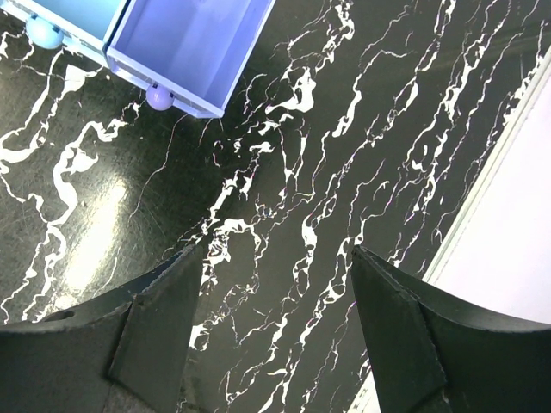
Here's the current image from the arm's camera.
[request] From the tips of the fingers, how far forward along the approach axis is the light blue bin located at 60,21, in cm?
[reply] Roughly 11.1 cm ahead of the tips.
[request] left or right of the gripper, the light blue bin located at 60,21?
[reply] For the light blue bin located at 60,21, it's left.
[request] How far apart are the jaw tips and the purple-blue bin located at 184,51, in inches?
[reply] Looks like 8.0 in.
